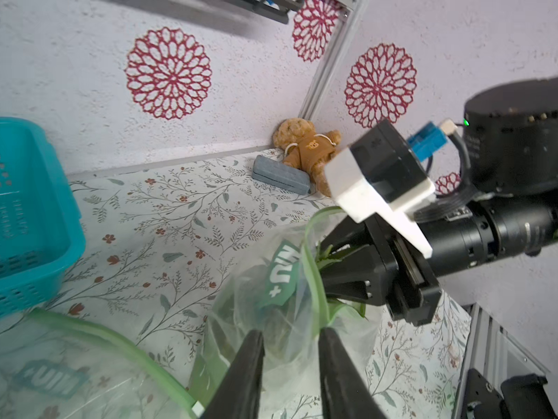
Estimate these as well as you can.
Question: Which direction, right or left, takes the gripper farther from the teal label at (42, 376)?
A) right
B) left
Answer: A

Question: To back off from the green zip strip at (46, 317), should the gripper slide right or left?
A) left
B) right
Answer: B

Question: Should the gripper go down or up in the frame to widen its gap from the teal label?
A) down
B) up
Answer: B

